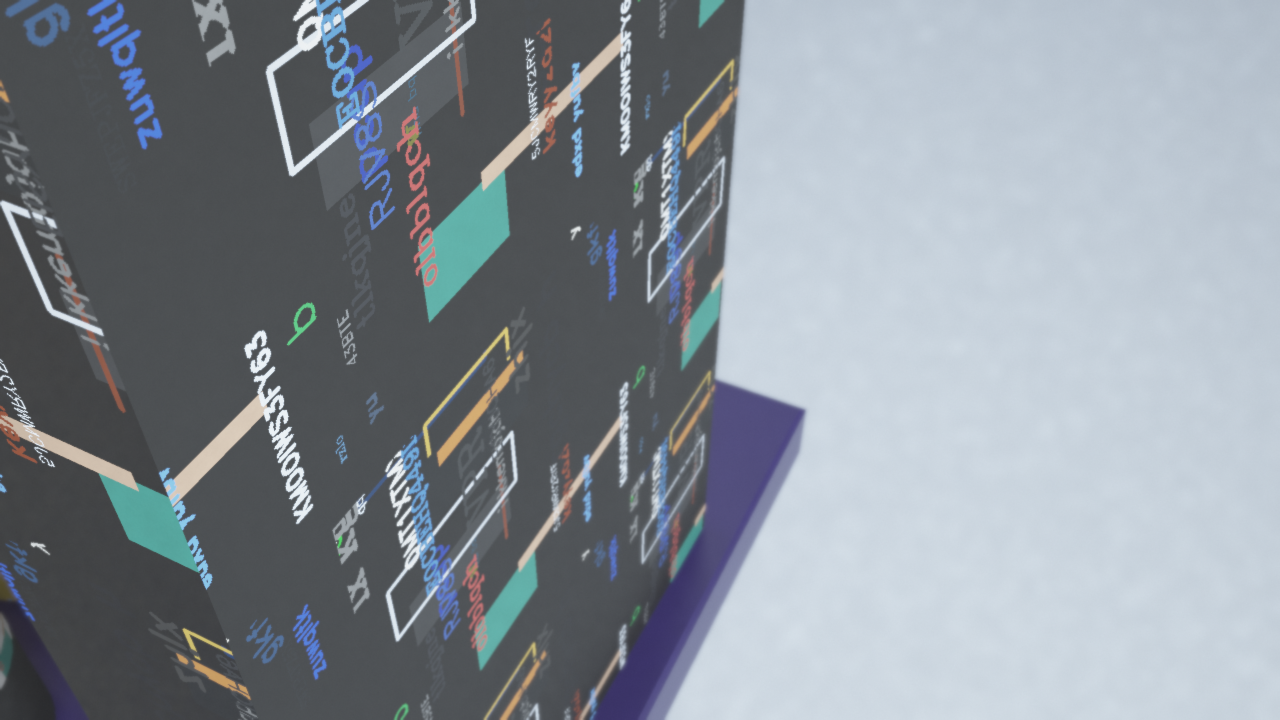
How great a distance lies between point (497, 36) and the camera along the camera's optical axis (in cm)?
19.6

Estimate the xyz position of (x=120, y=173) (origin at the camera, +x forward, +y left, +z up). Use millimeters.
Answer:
(132, 56, 20)

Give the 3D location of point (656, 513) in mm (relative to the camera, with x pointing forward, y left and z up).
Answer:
(379, -5, -47)

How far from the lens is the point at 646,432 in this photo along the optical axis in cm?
34.1

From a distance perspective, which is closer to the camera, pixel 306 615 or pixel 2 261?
pixel 2 261

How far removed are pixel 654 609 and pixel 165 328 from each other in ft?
0.95

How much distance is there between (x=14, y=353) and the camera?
0.15 m

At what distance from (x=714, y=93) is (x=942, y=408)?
1.44 m

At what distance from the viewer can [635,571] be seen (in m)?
0.38

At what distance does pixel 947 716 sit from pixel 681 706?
0.959ft

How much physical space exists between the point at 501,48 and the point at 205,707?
12.0 centimetres

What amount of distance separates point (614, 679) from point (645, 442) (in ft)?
0.32

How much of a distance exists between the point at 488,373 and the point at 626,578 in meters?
0.15

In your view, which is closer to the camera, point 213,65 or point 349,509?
point 213,65

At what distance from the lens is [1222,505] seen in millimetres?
1568

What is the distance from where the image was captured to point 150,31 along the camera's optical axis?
0.425 ft

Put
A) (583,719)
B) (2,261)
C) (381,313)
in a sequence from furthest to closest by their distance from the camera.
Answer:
1. (583,719)
2. (381,313)
3. (2,261)

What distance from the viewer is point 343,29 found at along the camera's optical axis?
0.523 feet

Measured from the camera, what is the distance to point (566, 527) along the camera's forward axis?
305mm

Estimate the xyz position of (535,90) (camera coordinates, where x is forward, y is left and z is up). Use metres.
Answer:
(0.214, 0.018, 0.047)

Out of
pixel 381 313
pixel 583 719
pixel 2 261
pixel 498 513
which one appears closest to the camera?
pixel 2 261

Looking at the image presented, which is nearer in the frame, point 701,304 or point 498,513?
point 498,513

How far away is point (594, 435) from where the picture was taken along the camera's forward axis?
30.2 centimetres
